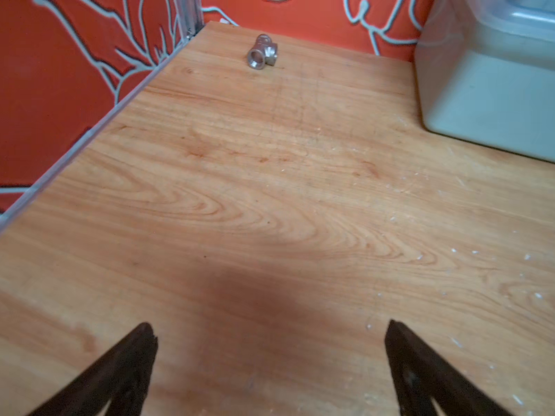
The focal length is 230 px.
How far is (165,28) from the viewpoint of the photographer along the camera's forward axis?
1.197 ft

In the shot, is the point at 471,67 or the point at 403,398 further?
the point at 471,67

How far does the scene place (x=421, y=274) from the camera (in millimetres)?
193

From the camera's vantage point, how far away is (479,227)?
22.2cm

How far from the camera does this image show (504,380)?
0.525 ft

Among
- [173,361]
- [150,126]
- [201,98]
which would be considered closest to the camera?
[173,361]

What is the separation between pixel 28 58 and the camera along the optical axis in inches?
8.05

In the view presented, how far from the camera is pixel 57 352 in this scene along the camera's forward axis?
0.143 m

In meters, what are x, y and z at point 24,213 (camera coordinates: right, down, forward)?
(-0.219, 0.005, 0.192)

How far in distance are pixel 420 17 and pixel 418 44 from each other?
36mm

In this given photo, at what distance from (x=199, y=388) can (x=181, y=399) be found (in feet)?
0.034

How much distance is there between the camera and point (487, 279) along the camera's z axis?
0.642 feet

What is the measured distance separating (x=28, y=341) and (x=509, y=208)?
1.322 feet

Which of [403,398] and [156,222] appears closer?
[403,398]

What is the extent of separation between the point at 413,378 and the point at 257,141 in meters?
0.225

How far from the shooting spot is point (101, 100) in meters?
0.280

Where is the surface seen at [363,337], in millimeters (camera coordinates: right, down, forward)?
(59, 83, 165)
